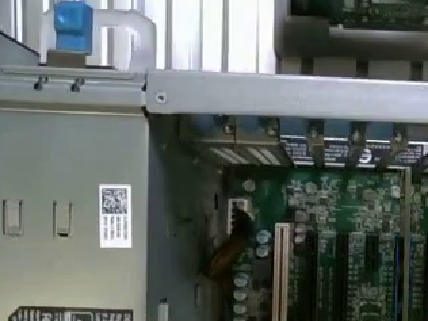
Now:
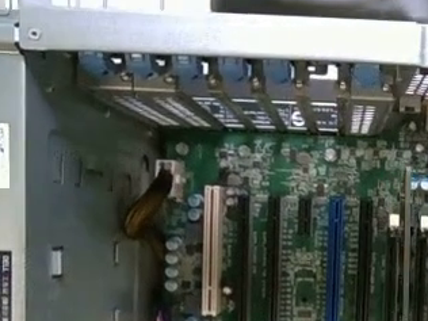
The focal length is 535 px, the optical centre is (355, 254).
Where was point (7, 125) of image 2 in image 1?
[130, 186]
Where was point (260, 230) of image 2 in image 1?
[327, 266]
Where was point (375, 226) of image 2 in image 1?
out of view
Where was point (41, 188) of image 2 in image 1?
[155, 245]
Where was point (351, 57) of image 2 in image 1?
out of view
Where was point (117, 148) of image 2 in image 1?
[199, 191]
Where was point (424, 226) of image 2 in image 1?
out of view
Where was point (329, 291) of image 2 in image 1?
out of view
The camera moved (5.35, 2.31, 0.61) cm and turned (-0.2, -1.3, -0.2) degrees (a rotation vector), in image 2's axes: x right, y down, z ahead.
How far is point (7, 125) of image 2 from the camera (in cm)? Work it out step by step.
Match in image 1: (130, 186)
Lens distortion: too large to triangulate
Depth ~ 21.3 cm
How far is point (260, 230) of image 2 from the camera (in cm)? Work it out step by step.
Match in image 1: (327, 266)
Lens distortion: small
Corrected for the turn = (327, 266) rotated by (0.2, 1.3, 0.2) degrees = (339, 264)
Disparity in x = 339 - 260 = 79 px
Pixels from centre = 339 - 355 = -16 px
Depth = (focal length * move right - pixels from centre * move ahead) / disparity = (535 * 5.35 - (-16) * 0.61) / 79 = (2862.25 - (-9.76)) / 79 = 2872.01 / 79 = 36.4 cm
